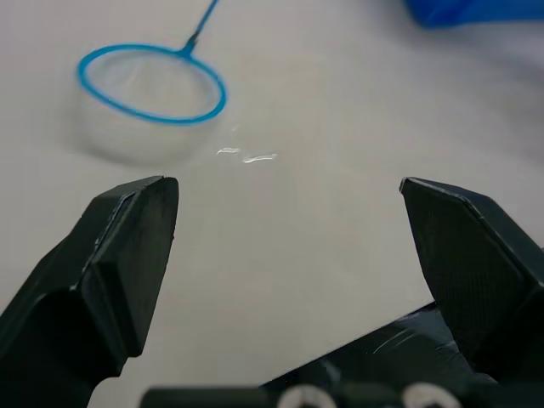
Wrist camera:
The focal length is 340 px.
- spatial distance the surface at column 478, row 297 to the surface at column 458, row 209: 2 cm
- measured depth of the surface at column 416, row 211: 9 cm
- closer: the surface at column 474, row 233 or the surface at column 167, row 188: the surface at column 474, row 233
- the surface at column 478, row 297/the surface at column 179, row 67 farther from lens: the surface at column 179, row 67
